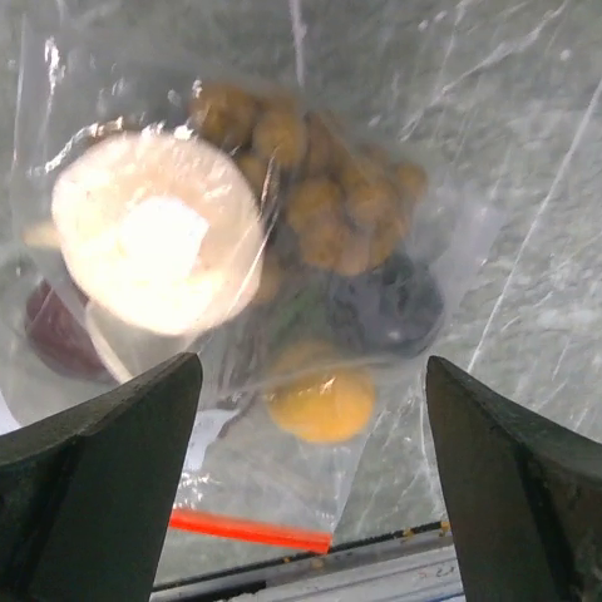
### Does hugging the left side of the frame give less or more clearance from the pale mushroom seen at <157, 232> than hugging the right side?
Less

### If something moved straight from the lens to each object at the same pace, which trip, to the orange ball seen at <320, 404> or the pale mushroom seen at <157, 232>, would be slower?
The orange ball

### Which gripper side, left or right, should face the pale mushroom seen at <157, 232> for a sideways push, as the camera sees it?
Left

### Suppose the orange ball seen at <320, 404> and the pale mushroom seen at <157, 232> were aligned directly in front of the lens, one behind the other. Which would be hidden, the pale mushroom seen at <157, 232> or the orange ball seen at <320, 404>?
The orange ball

